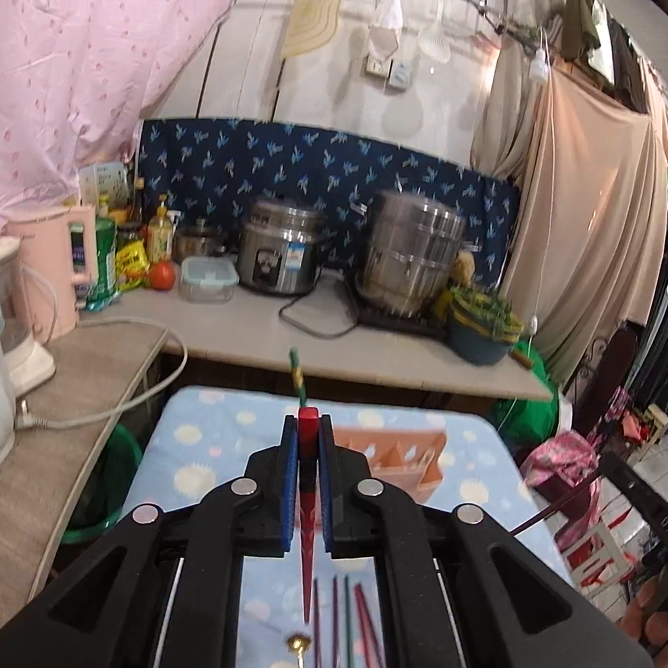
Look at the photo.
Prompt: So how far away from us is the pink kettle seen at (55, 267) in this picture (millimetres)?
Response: Along the camera's viewing axis, the pink kettle seen at (55, 267) is 447 millimetres out.

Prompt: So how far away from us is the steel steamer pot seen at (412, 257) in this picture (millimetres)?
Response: Along the camera's viewing axis, the steel steamer pot seen at (412, 257) is 767 millimetres out.

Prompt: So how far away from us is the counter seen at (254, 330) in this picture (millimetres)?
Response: Along the camera's viewing axis, the counter seen at (254, 330) is 734 millimetres out.

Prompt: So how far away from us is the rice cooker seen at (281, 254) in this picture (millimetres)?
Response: Along the camera's viewing axis, the rice cooker seen at (281, 254) is 836 millimetres out.

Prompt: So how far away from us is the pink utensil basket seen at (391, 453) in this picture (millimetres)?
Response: Along the camera's viewing axis, the pink utensil basket seen at (391, 453) is 385 millimetres out.

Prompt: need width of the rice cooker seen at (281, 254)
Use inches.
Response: To fit around the rice cooker seen at (281, 254), the fingers should spread 9.5 inches.

